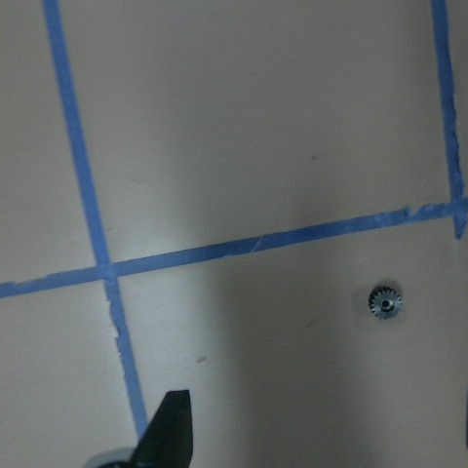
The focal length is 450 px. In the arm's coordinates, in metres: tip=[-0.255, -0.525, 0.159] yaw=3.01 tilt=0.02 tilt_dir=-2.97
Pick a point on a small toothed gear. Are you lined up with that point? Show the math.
Small toothed gear: pixel (384, 299)
Spot straight below the gripper: (306, 294)
Gap right in the picture ≈ 0.053 m
Gap up in the picture ≈ -0.004 m
Picture right, in the arm's axes = (cos(yaw), sin(yaw)) = (cos(3.01), sin(3.01)) = (-0.991, 0.131)
Picture up, in the arm's axes = (-sin(yaw), cos(yaw)) = (-0.131, -0.991)
Move = gap right × picture right + gap up × picture up = 0.053 × (-0.991, 0.131) + (-0.004) × (-0.131, -0.991) = (-0.052, 0.011) m
Target = tip + move = (-0.255, -0.525) + (-0.052, 0.011) = (-0.307, -0.514) m
Distance to move = √((-0.052)² + 0.011²) = 0.053 m
Lined up (within 0.02 m)? 0.053 ≥ 0.02, so no
